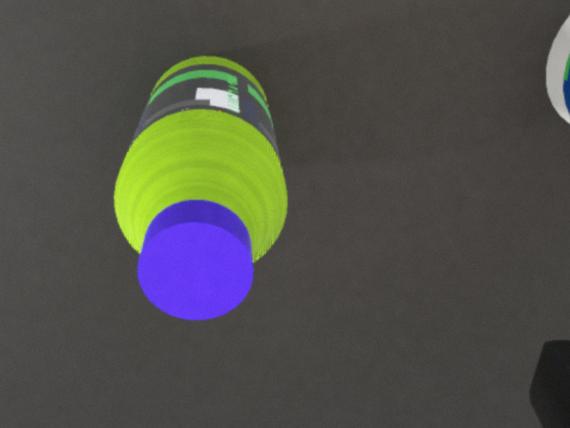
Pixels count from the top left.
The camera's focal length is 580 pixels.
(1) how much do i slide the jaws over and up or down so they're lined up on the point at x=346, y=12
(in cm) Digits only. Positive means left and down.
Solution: [-4.3, -2.1]
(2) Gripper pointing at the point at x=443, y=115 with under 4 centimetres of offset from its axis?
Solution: Nope
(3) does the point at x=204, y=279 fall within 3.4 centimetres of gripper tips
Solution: Nope
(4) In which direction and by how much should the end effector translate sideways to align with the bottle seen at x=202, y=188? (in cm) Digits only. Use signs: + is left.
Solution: +1.2
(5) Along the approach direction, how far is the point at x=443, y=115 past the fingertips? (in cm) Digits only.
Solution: 18.6
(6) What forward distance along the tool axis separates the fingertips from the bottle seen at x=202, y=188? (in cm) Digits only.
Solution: 7.4
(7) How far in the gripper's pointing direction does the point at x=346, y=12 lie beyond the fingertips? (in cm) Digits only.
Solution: 18.7
